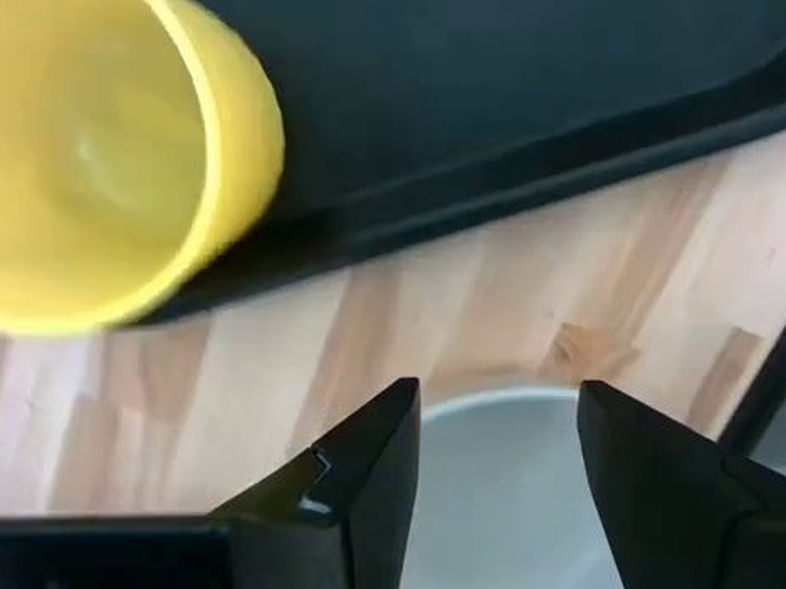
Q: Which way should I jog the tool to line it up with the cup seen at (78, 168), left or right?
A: left
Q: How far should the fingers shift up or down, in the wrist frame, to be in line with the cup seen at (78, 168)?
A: up 0.036 m
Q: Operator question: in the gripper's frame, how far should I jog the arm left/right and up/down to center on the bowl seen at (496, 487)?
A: right 0.012 m; down 0.121 m
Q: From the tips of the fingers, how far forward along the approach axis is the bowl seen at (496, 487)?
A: 0.126 m
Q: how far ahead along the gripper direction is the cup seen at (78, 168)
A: 0.102 m
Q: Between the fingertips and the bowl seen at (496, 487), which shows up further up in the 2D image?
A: the fingertips
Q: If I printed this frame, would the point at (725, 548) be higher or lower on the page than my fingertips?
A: lower
